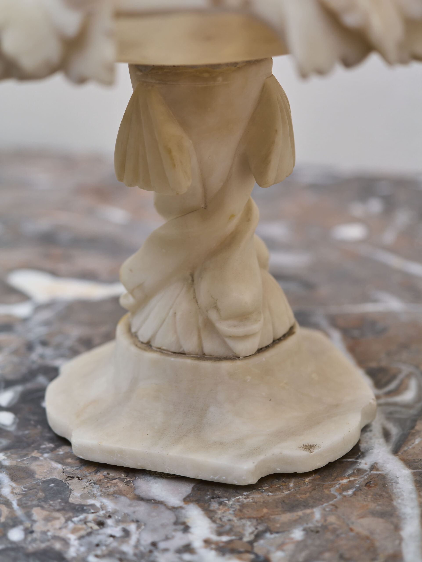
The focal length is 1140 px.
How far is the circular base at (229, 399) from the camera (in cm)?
54.6
